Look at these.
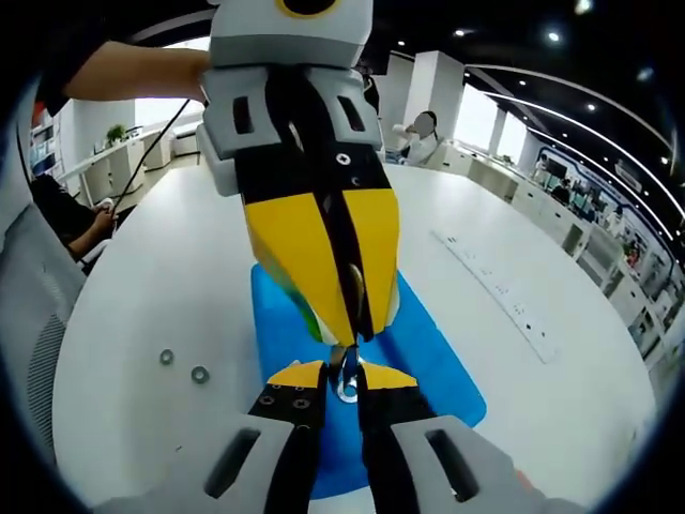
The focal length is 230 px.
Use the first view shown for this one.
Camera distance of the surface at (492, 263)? The surface at (492, 263) sits about 33 cm away.
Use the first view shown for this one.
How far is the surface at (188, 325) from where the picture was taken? Roughly 17 cm.
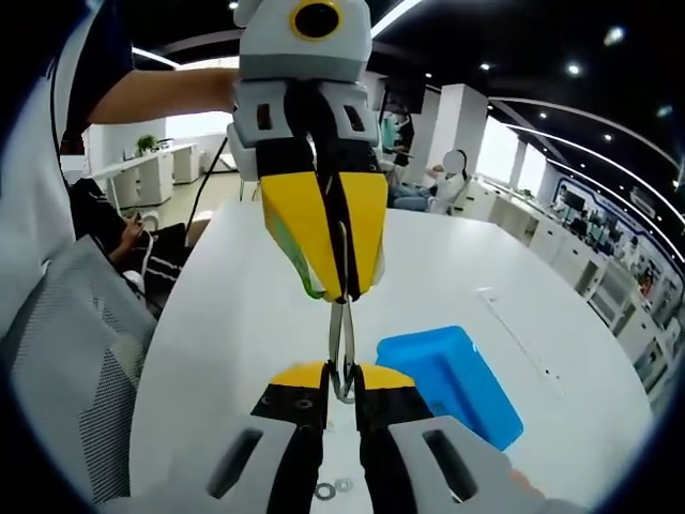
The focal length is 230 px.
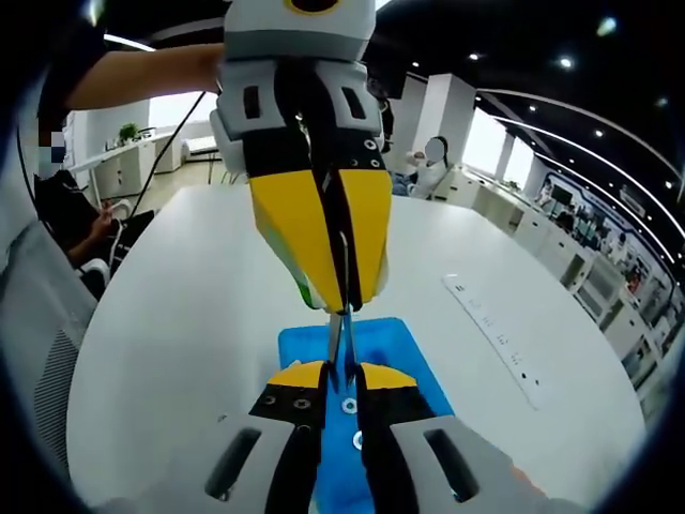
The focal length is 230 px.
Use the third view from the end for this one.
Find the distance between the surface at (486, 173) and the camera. 230 cm, roughly.
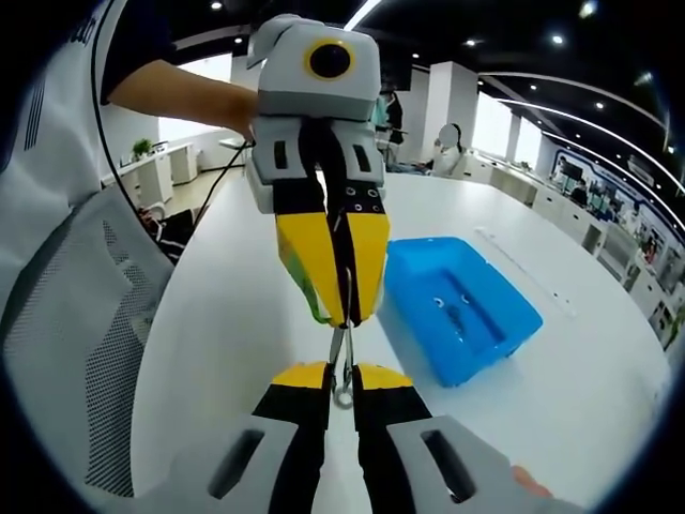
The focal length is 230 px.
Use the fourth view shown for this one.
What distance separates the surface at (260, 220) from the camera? The camera is 40 cm from the surface at (260, 220).
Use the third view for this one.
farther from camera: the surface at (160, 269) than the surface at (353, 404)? Yes
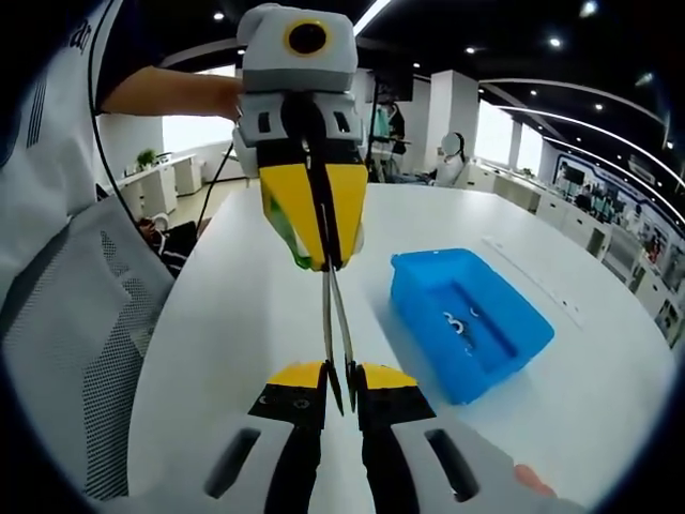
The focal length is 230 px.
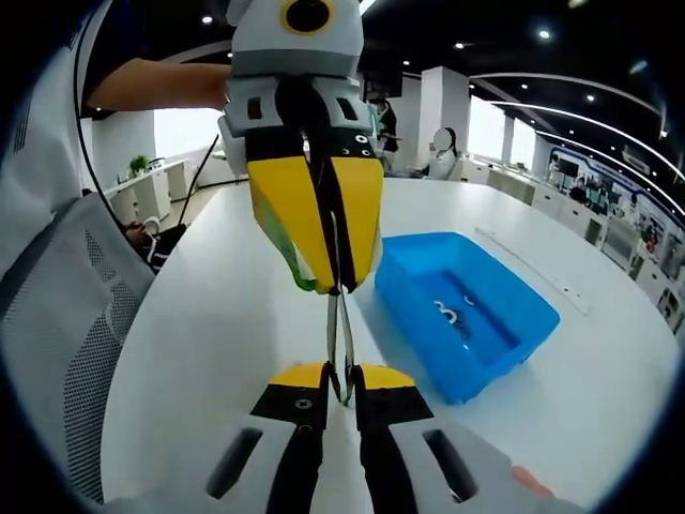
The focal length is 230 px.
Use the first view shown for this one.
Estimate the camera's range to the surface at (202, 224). It's 30 cm away.
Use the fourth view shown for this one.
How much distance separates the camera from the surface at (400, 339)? The depth is 21 cm.
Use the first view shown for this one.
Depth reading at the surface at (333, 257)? Depth: 7 cm.
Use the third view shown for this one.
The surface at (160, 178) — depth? 249 cm from the camera.
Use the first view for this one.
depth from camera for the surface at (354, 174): Roughly 8 cm from the viewpoint.
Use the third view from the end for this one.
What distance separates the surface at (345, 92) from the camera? Somewhere near 11 cm.
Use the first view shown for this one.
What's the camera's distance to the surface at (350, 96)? It's 9 cm away.
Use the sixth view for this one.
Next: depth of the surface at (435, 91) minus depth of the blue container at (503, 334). Looks like 269 cm.
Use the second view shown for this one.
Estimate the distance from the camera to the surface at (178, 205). Looks like 226 cm.
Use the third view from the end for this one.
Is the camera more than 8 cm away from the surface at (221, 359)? Yes
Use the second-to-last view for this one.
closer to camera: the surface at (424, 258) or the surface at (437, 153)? That would be the surface at (424, 258).
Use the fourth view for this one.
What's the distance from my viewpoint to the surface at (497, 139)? Maybe 375 cm.
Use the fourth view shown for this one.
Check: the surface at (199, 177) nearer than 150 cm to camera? No
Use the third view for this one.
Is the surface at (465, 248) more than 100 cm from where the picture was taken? No
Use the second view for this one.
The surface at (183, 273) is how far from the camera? About 32 cm from the camera.
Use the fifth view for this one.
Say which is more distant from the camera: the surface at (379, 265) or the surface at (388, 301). That's the surface at (379, 265).
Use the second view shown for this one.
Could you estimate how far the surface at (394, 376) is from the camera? It's about 9 cm away.
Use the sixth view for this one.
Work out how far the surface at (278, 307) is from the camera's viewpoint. Around 21 cm.
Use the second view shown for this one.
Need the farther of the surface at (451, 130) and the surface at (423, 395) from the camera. It's the surface at (451, 130).
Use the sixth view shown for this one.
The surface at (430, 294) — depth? I'd say 23 cm.
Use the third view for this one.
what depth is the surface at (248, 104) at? The depth is 7 cm.
